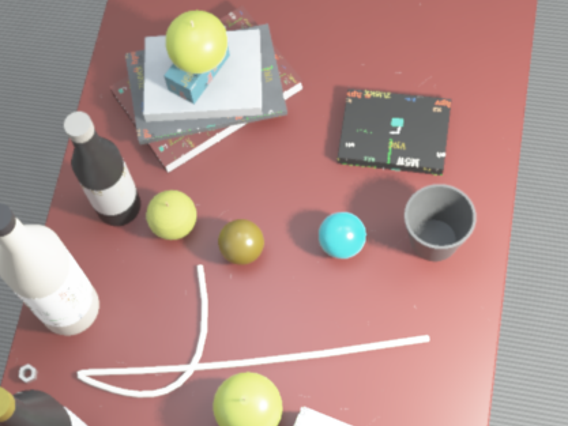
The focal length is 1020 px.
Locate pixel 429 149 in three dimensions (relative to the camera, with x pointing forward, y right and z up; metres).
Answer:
(1.305, 0.181, 0.080)

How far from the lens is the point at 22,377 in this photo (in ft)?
4.02

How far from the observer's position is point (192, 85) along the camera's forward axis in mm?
1271

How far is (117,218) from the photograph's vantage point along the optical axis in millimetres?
1282

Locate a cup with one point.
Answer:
(439, 221)

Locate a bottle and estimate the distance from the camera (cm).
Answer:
[101,172], 116.9 cm

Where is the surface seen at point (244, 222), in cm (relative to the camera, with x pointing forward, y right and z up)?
(124.6, -4.8, -1.2)

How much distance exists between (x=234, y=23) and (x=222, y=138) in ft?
0.54

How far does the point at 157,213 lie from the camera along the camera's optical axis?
1252 mm

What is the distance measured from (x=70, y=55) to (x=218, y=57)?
111.8cm

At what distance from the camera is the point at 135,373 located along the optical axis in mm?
1228

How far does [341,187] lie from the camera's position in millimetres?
1313

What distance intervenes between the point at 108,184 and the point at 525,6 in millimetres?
615

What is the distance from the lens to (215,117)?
4.338ft

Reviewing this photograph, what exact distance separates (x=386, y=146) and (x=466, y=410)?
0.34m

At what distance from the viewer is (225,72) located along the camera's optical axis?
4.335 feet
